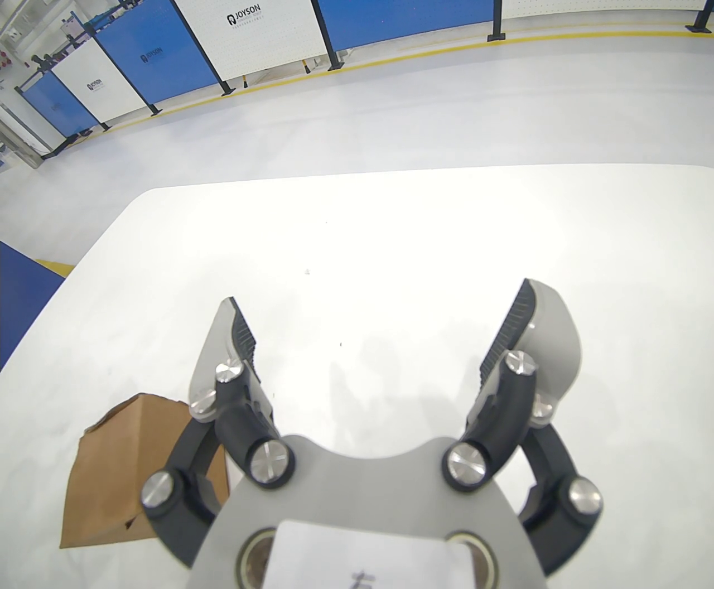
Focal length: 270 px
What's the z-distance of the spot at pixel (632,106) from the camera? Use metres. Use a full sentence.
From the viewpoint of this photo, the spot at pixel (632,106) is 1.34 m away.
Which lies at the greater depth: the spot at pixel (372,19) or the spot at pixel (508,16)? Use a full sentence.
Looking at the spot at pixel (372,19) and the spot at pixel (508,16), the one further back is the spot at pixel (372,19).
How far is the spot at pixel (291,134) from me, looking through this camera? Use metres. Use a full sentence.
The picture puts the spot at pixel (291,134) at a depth of 2.12 m.
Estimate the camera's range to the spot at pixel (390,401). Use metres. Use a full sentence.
The camera is separated from the spot at pixel (390,401) by 0.22 m.
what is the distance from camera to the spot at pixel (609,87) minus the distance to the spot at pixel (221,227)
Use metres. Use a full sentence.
Behind the spot at pixel (221,227), at a greater camera distance, sits the spot at pixel (609,87), by 1.05 m.
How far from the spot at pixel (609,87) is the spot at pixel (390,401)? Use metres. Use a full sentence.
The vector from the spot at pixel (390,401) to the spot at pixel (609,87) has a length of 2.23 m.
